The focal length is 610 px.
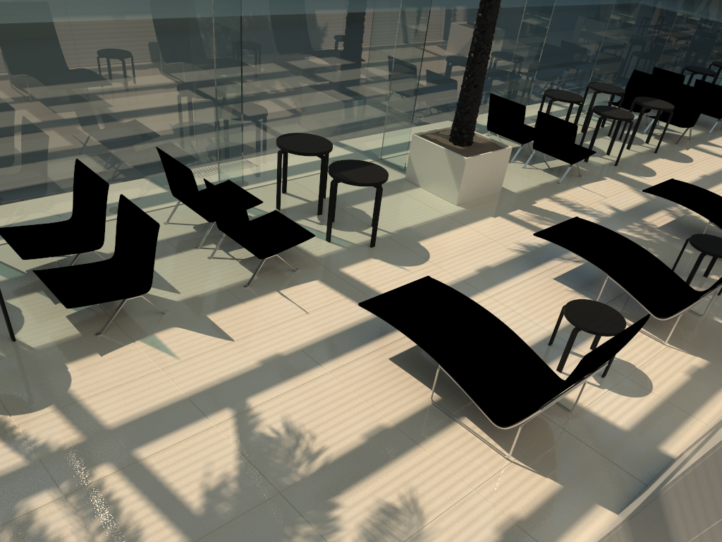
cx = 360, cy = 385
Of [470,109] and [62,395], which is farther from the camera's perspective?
[470,109]

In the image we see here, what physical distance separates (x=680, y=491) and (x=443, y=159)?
6280mm

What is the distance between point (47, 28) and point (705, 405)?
22.5 ft

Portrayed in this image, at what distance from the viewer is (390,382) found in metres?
5.31

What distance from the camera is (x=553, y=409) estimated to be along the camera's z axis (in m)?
5.27

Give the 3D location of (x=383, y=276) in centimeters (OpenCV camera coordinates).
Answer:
(24, -118, 668)

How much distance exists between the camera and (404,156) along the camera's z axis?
29.6ft

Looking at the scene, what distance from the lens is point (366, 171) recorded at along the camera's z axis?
690cm

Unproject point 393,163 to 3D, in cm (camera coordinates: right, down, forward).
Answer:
(49, -333, 922)

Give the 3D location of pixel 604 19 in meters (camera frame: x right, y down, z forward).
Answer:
(4.52, -6.79, 11.41)

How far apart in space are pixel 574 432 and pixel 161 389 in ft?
11.1

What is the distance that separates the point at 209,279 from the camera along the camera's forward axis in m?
6.24

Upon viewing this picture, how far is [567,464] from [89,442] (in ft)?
11.7

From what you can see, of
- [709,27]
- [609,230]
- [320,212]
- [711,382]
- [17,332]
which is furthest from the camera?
[709,27]

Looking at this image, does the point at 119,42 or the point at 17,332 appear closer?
the point at 17,332

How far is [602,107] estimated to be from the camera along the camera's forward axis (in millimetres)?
10263

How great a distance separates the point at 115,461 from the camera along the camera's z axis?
4.29 metres

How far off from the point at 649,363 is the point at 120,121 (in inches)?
233

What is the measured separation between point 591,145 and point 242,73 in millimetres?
6093

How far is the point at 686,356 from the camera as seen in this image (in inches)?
242

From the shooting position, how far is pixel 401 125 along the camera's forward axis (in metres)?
8.84

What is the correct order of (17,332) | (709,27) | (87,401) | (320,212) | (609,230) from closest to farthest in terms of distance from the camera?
(87,401), (17,332), (609,230), (320,212), (709,27)

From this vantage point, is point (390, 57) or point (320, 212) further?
point (390, 57)
